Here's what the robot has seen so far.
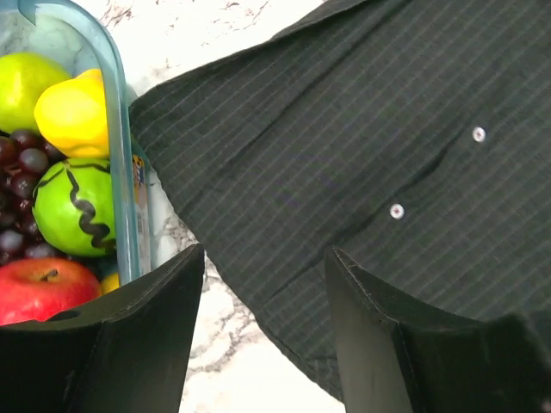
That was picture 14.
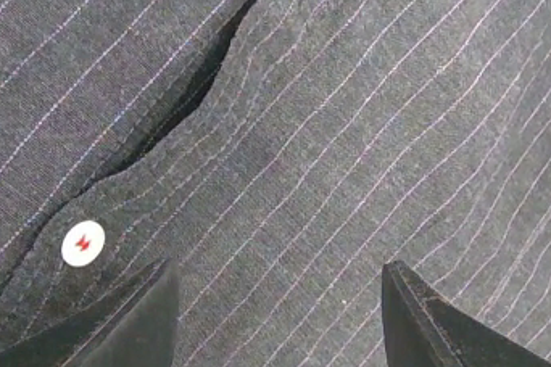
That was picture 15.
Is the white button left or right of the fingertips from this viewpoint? Left
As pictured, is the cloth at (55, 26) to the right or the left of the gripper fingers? Left
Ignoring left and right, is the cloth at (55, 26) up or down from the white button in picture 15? Up
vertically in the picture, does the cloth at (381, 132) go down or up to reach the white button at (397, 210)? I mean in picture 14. Down
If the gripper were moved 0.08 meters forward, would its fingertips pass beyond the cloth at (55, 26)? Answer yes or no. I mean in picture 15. Yes
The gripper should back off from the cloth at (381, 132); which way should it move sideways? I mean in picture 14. Left
